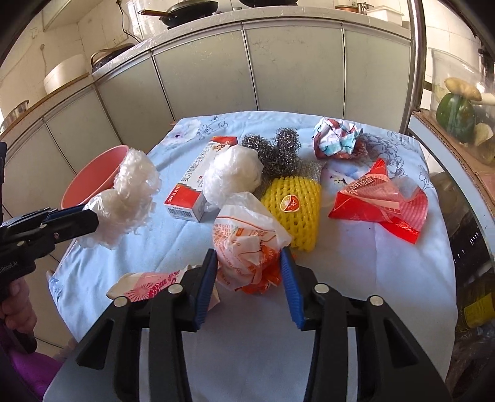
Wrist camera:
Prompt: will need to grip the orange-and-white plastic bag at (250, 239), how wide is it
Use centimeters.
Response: 4.5 centimeters

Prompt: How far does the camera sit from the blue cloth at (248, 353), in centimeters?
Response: 10.8 centimeters

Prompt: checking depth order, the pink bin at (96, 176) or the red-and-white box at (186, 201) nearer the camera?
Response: the red-and-white box

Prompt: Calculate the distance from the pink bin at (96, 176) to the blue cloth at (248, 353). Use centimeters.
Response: 54.7 centimeters

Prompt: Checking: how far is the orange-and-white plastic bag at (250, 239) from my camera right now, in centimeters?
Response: 11.2 centimeters

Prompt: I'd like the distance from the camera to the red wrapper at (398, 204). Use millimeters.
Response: 129 millimeters

